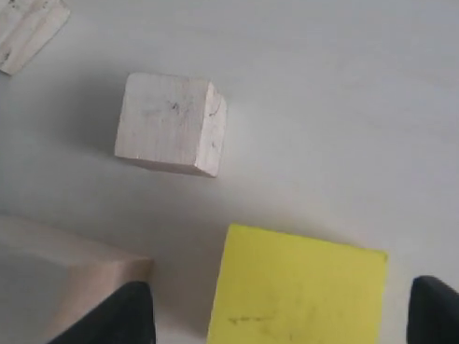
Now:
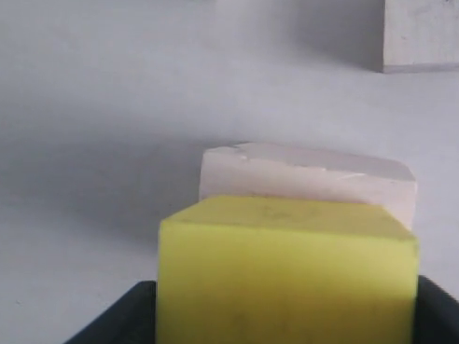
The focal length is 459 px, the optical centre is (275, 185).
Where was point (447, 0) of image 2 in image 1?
[174, 108]
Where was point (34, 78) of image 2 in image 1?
out of view
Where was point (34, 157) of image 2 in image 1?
out of view
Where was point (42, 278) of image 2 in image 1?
out of view
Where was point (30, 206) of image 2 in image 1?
out of view
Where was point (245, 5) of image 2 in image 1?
[35, 86]
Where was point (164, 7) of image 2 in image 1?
out of view
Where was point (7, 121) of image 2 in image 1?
out of view
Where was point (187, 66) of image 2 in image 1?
out of view
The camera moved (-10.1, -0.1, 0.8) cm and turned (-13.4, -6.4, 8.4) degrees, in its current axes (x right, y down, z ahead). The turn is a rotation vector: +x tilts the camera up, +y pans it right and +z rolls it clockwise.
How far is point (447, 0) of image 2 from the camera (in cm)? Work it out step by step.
Same point in image 1: (174, 108)
Lens distortion: small
Without the rotation = (174, 108) rotated by (13.4, 6.4, -8.4) degrees = (203, 7)
Disparity in x = 203 - 447 = -244 px
Pixels from centre = 203 - 275 = -72 px
Depth = (focal length × move right - pixels from centre × move ahead) / disparity = (459 × (-10.1) - (-72) × 0.8) / (-244) = (-4635.9 - (-57.6)) / (-244) = -4578.3 / (-244) = 18.8 cm
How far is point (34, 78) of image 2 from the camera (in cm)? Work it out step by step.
Same point in image 1: out of view, so can't triangulate
Depth ≈ 28.4 cm
